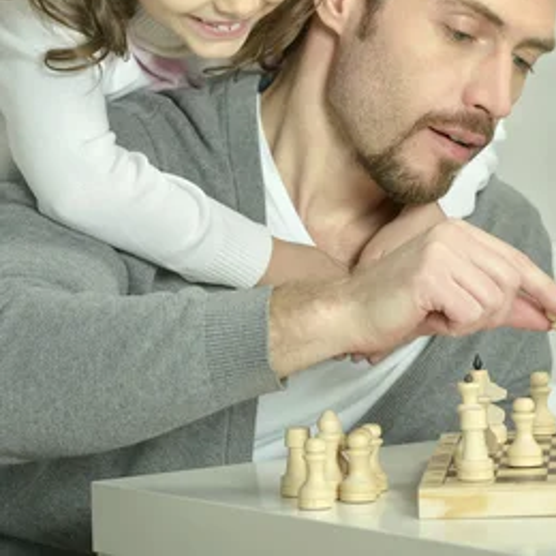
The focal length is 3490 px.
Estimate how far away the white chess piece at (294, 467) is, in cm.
273.3
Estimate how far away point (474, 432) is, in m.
2.695
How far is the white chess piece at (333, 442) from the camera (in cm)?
273.9
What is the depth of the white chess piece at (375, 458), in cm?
272.9
